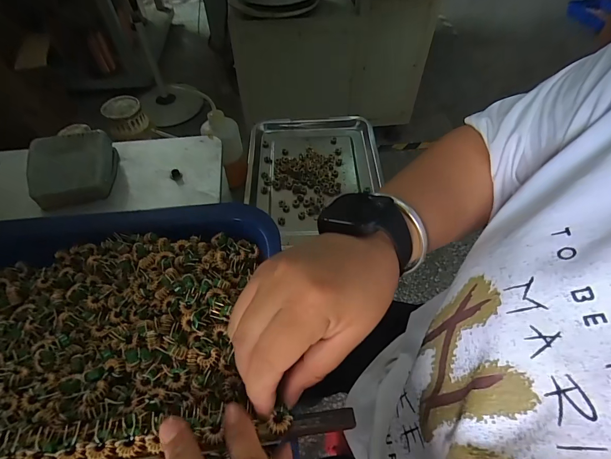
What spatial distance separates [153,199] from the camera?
1.227 ft

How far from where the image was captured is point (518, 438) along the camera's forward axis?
0.502ft

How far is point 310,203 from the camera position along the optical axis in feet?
2.31

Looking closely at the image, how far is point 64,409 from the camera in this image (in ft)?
0.72

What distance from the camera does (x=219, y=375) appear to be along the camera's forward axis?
22.9 cm

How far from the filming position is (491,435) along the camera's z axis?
16.1 centimetres

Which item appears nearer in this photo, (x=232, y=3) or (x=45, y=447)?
(x=45, y=447)

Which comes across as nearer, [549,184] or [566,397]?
[566,397]

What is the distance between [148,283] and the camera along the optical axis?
0.879ft

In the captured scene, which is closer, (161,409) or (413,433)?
(161,409)

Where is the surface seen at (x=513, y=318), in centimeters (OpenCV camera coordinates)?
(10.1, 4.3, 16.6)

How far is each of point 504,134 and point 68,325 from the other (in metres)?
0.36

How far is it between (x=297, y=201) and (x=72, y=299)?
1.577 feet

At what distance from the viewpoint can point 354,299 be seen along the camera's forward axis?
18.2 centimetres

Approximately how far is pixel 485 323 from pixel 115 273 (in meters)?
0.28

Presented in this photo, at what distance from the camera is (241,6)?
1213 mm

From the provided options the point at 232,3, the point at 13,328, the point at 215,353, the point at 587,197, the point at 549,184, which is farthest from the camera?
the point at 232,3

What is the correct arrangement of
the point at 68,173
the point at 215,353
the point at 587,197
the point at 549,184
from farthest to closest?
the point at 68,173
the point at 215,353
the point at 549,184
the point at 587,197

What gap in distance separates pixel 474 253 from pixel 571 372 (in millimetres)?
85

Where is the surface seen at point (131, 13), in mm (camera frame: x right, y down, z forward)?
(-848, -1051, 1663)

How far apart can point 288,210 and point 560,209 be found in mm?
552

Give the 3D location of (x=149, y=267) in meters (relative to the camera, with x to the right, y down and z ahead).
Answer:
(-0.127, 0.030, 0.277)

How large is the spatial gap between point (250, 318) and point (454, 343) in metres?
0.12
